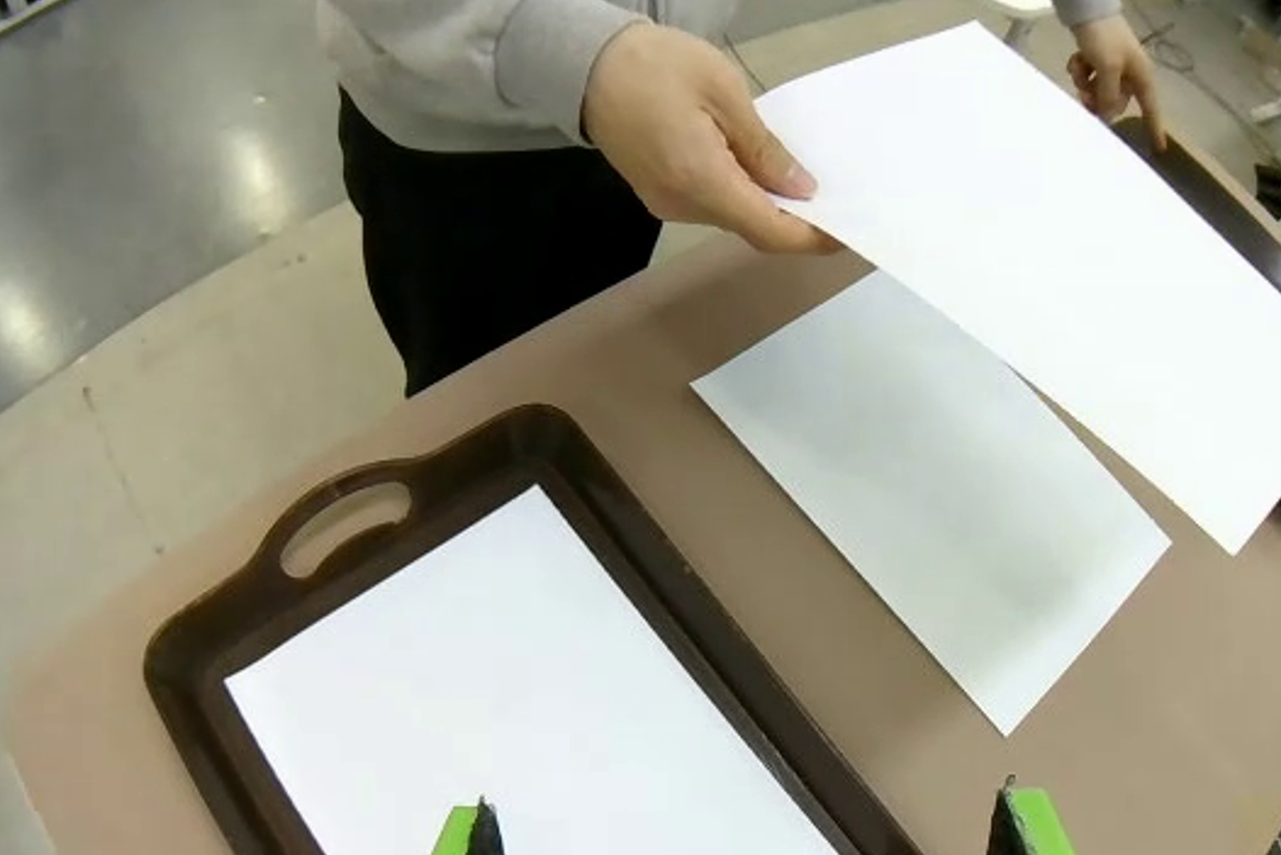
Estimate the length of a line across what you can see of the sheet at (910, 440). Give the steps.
Real span ≈ 29.3 cm
Edge pixels: (802, 319), (1089, 640)
Span in pixels = √((1089 - 802)² + (640 - 319)²) = 431 px
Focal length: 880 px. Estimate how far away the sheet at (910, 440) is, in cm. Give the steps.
Distance = focal length · real span / span in pixels = 880 · 29.3 / 431 = 59.8 cm
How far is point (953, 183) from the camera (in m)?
0.402
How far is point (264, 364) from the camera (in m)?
1.457
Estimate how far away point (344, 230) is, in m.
1.615
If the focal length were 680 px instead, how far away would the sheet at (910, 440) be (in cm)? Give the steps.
Distance = focal length · real span / span in pixels = 680 · 29.3 / 431 = 46.2 cm
